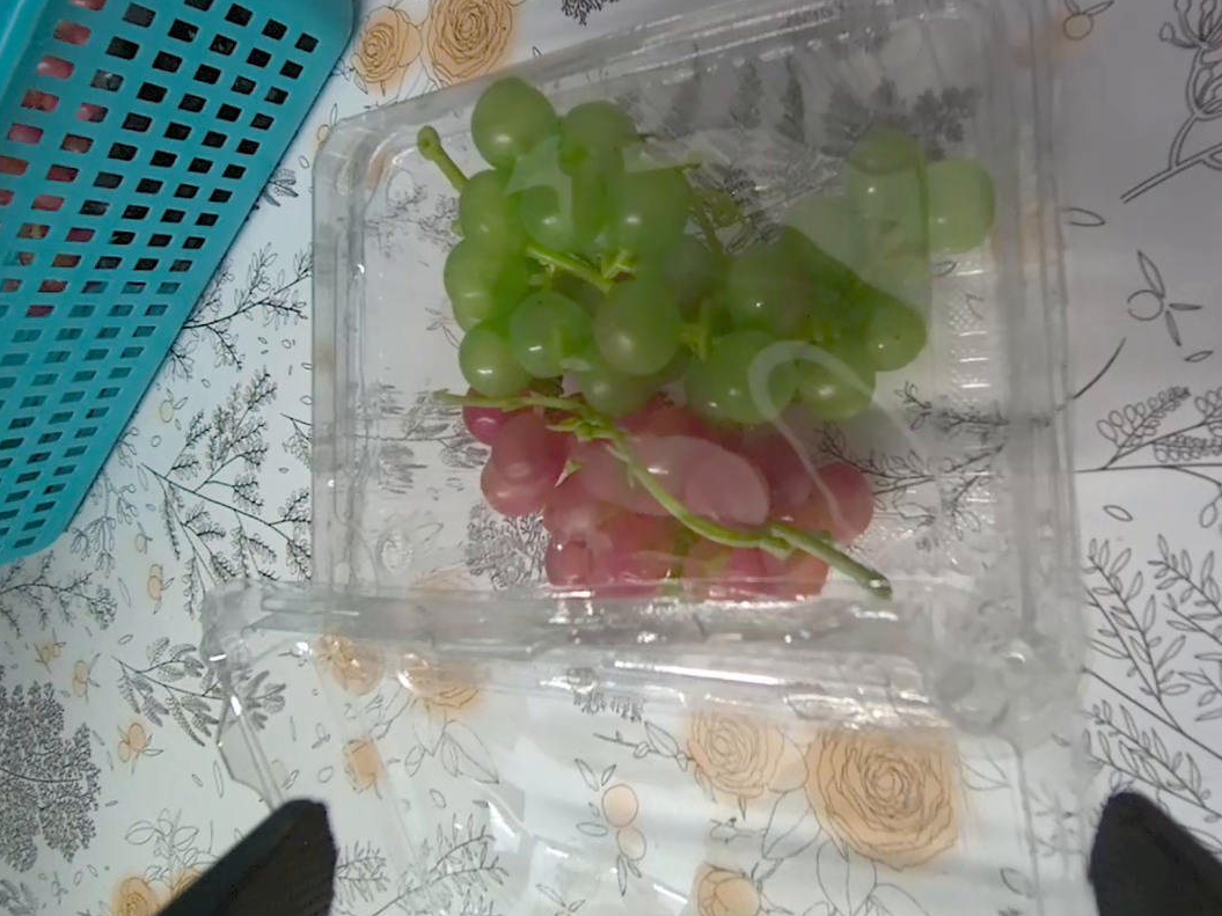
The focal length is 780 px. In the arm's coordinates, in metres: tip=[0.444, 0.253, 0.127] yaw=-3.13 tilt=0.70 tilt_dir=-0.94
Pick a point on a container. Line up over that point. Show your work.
Container: pixel (905, 51)
Spot straight below the gripper: (903, 650)
Gap right in the image ≈ 0.004 m
Gap up in the image ≈ 0.142 m
Image right, in the arm's axes = (cos(yaw), sin(yaw)) = (cos(-3.13), sin(-3.13)) = (-1.000, -0.012)
Image up, in the arm's axes = (-sin(yaw), cos(yaw)) = (0.012, -1.000)
Move = gap right * image right + gap up * image up = 0.004 * (-1.000, -0.012) + 0.142 * (0.012, -1.000) = (-0.002, -0.142) m
Goal = tip + move = (0.444, 0.253) + (-0.002, -0.142) = (0.442, 0.111) m
Distance to move = sqrt((-0.002)^2 + (-0.142)^2) = 0.142 m
Already lined up (within 0.02 m)? 0.142 >= 0.02, so no
